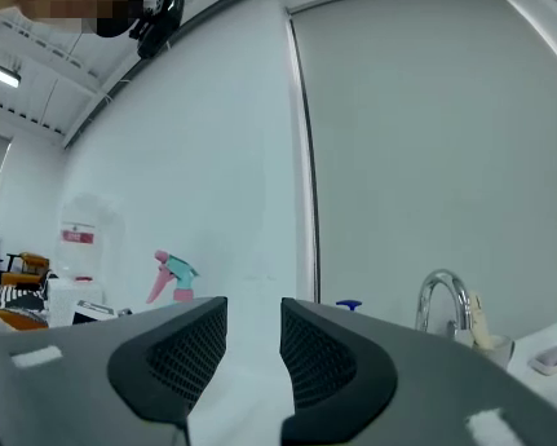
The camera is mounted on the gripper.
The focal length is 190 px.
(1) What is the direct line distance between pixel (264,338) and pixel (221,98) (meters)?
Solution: 0.893 m
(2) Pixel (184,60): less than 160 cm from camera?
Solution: yes
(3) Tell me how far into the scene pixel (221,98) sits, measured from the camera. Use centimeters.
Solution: The camera is 71.3 cm from pixel (221,98).
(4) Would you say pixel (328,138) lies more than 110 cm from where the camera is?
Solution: no
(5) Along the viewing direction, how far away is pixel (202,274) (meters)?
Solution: Approximately 0.589 m.
